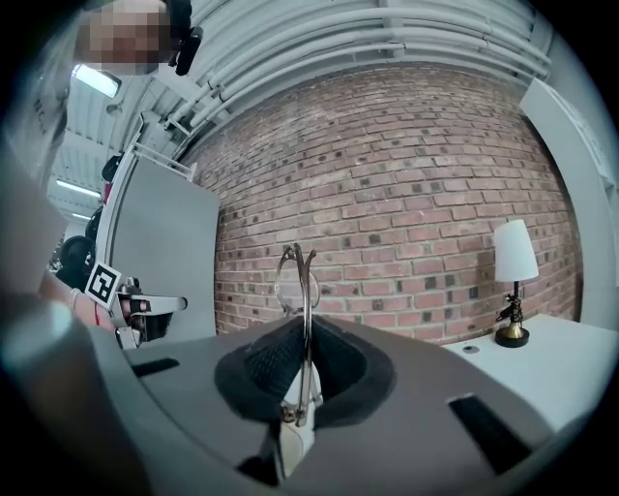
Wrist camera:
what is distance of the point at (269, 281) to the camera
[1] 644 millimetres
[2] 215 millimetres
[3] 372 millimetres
[1] 644 millimetres
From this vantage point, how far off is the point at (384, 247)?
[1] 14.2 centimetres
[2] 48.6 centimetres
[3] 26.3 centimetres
[2] 48.6 centimetres
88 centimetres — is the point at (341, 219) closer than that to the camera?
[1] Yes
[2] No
[1] Yes
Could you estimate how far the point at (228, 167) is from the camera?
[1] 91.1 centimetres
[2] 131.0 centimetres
[1] 91.1 centimetres
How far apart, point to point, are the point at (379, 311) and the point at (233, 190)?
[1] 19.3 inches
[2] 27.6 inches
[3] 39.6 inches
[3] 39.6 inches
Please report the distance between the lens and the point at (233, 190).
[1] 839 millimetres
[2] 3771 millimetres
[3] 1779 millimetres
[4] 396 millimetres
[1] 839 millimetres
